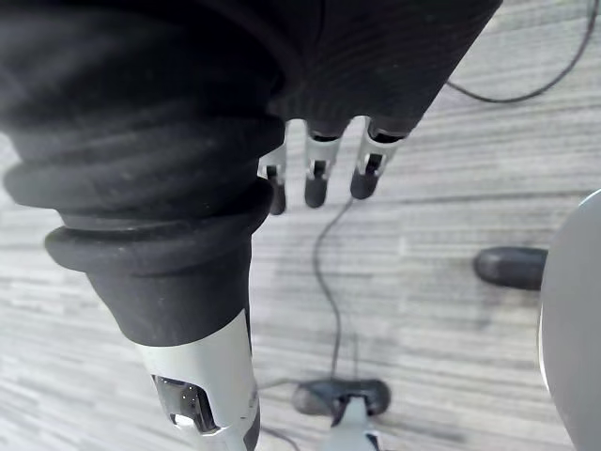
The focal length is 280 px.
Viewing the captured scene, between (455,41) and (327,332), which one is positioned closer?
(455,41)

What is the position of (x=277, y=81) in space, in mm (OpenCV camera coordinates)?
(-4, -35, 64)

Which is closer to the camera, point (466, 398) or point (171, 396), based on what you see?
point (171, 396)

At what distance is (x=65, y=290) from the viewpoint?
97.6 cm

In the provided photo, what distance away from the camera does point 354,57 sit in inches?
2.97

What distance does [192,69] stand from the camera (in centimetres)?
4.5

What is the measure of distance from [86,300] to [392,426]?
966mm

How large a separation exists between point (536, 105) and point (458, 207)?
20.7cm

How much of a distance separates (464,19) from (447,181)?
51.8cm

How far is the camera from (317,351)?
612 mm

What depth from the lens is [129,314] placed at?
2.54 inches

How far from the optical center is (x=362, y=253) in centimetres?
58.3

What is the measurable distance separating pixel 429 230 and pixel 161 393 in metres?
0.548

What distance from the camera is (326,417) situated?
59.8 cm

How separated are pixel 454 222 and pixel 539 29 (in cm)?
36.0

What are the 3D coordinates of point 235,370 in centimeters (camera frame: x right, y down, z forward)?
(-1.6, 3.7, 7.7)

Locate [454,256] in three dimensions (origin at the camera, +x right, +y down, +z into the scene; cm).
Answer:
(29.2, 3.8, 51.8)

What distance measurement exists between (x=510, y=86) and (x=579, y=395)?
528 millimetres

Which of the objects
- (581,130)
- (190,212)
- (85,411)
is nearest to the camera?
(190,212)

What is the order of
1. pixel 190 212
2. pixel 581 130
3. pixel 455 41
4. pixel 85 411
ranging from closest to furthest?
pixel 190 212
pixel 455 41
pixel 581 130
pixel 85 411

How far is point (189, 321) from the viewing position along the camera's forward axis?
0.065m

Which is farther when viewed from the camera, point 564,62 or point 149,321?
point 564,62

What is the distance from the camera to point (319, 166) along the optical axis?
167 millimetres
